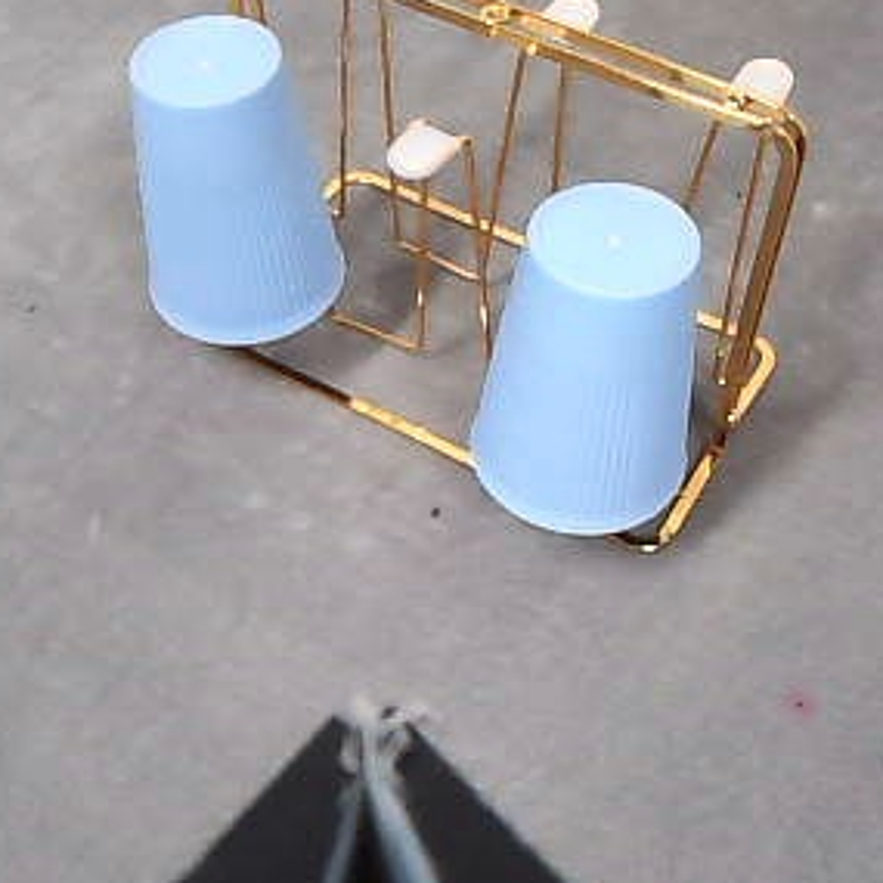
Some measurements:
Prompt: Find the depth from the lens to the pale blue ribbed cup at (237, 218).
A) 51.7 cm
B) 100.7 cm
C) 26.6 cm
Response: A

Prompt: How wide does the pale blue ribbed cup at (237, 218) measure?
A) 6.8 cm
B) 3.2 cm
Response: A

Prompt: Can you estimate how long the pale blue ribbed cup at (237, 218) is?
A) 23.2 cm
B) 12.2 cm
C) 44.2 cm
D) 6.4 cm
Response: B

